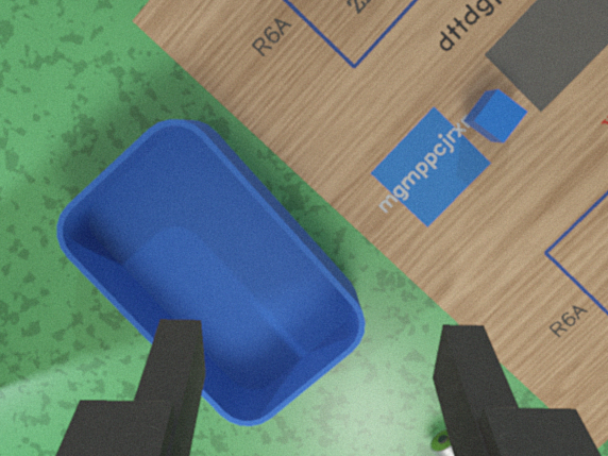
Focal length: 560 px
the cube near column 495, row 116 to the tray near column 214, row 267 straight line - 195mm.
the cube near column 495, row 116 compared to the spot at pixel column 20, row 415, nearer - The cube near column 495, row 116.
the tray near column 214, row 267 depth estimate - 361mm.
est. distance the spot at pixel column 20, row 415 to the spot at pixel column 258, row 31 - 302mm.
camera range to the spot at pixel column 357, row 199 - 356mm.
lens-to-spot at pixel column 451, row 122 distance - 347mm.
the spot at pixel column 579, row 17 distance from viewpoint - 336mm.
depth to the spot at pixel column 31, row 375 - 377mm.
